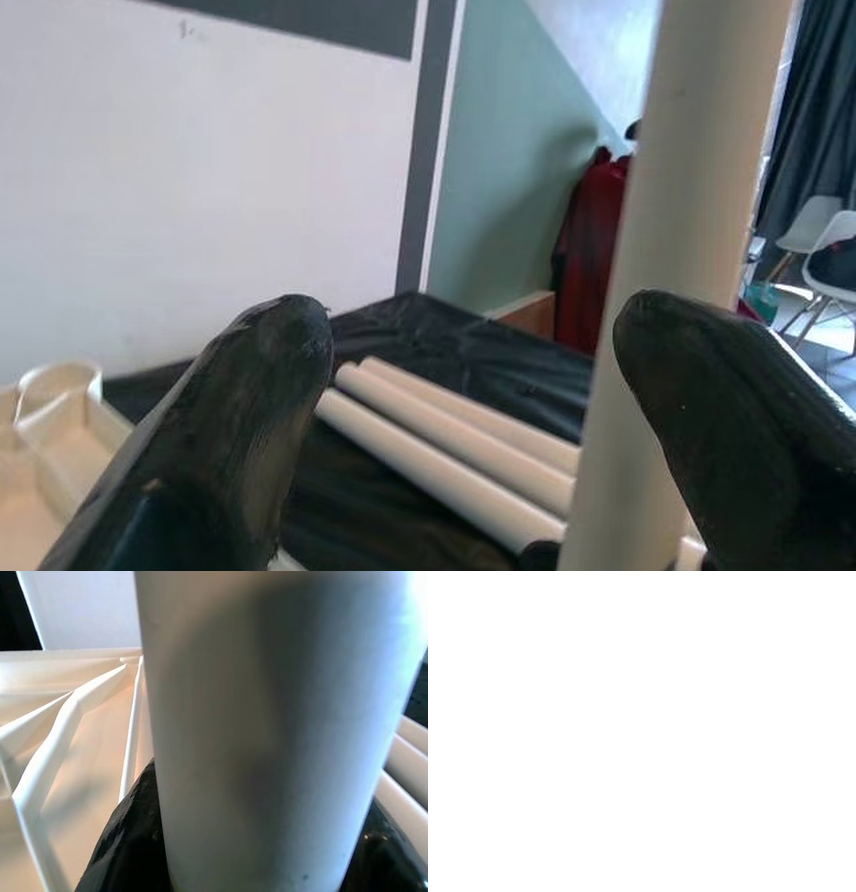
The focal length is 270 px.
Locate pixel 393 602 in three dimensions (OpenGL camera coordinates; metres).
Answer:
(0.028, 0.019, -0.042)

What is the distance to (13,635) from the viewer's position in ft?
1.712

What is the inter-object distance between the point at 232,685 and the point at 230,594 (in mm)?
15

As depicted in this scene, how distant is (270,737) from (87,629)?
57.1cm

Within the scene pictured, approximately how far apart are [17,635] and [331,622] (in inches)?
25.15

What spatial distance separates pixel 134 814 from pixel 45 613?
58.1 cm

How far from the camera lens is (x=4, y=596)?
0.481 meters

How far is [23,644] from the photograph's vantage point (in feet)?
1.703

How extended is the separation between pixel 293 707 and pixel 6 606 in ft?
2.069

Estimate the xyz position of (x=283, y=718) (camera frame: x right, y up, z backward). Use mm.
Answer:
(12, 2, -48)

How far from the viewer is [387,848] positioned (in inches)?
2.28

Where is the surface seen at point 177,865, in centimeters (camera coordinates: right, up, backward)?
(-0.8, -3.1, -6.0)

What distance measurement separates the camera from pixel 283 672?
45 mm

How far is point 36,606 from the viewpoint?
49.6 centimetres

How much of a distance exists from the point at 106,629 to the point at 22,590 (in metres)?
0.147

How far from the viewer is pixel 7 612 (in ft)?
1.640

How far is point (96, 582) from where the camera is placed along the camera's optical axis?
482 millimetres

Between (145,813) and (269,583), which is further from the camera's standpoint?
(145,813)

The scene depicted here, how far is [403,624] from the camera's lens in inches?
1.74
